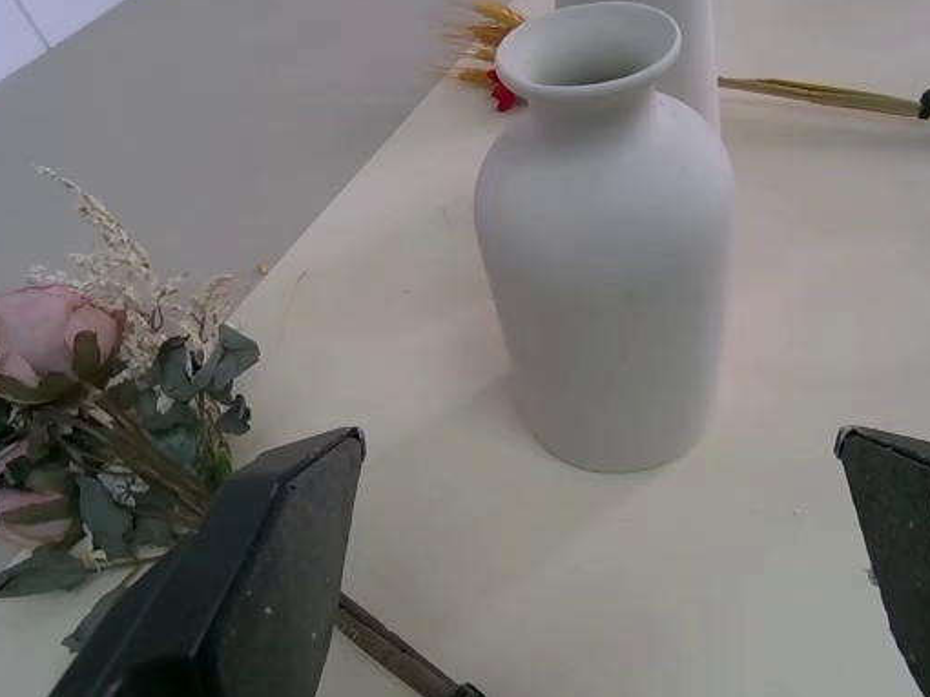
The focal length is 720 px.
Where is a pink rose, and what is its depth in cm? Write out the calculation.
Position in the image: (22, 334)
Edges: (22, 288), (46, 374)
Span in the image = √((46 - 22)² + (374 - 288)²) = 89 px
True span ≈ 3.2 cm
Distance = focal length × true span / span in the image = 720 × 3.2 / 89 = 25.9 cm
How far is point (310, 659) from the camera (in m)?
0.08
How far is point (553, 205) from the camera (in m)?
0.19
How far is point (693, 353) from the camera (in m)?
0.23
